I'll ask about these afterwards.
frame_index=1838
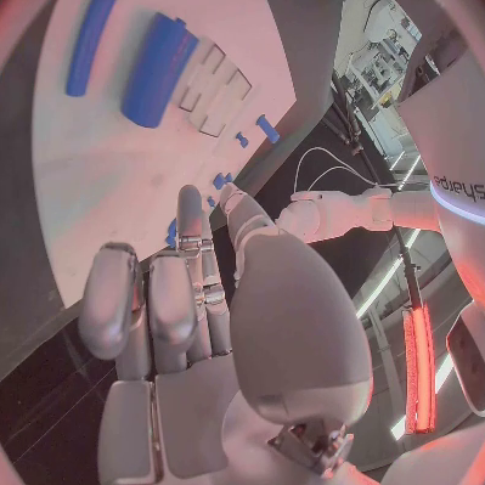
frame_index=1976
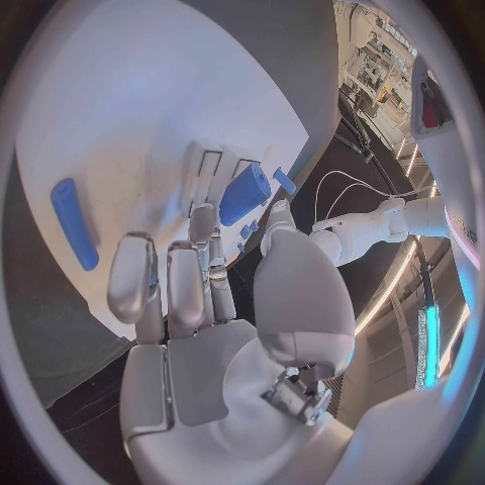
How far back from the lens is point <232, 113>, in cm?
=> 9.3
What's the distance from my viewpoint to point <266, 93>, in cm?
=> 9.9
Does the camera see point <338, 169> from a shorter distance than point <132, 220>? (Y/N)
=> N
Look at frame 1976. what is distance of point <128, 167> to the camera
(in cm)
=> 6.0
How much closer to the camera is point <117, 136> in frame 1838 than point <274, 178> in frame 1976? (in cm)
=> 13.3
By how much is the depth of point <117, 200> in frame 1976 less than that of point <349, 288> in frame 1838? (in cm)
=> 100.6
